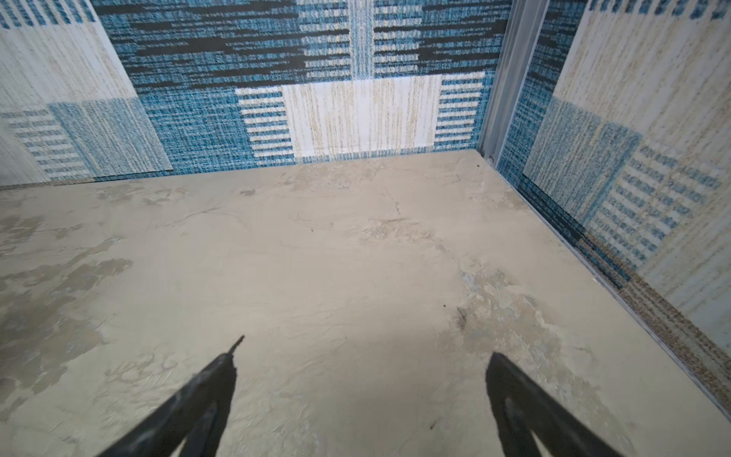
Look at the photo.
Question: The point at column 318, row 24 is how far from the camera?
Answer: about 35.7 cm

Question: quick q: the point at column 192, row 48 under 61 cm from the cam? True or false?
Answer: true

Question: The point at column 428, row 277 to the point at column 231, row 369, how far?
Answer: about 19.7 cm

